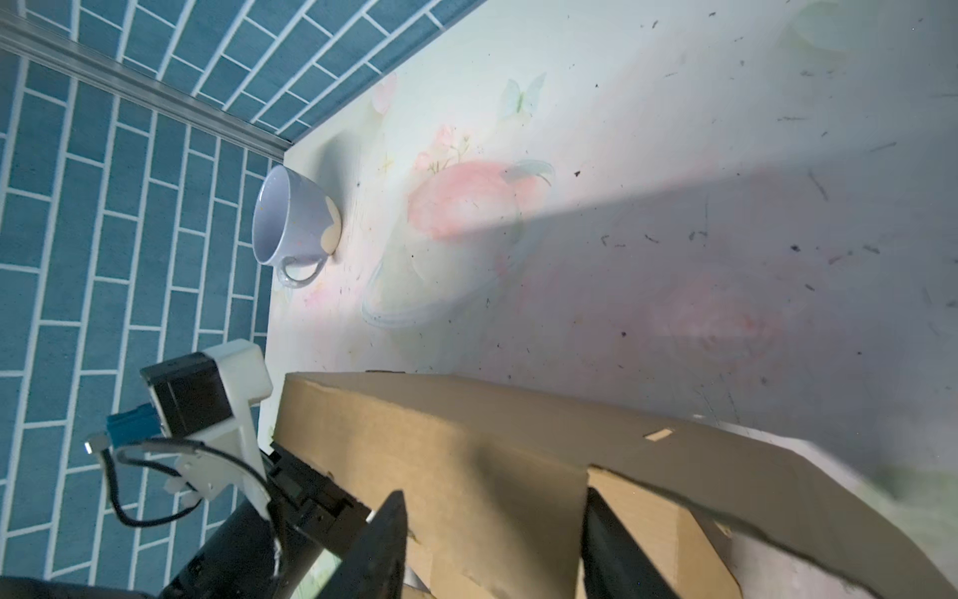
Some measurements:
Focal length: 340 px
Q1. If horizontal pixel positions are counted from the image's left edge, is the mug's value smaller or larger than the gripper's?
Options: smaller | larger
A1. smaller

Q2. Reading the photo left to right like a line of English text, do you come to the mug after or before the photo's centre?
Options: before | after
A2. before

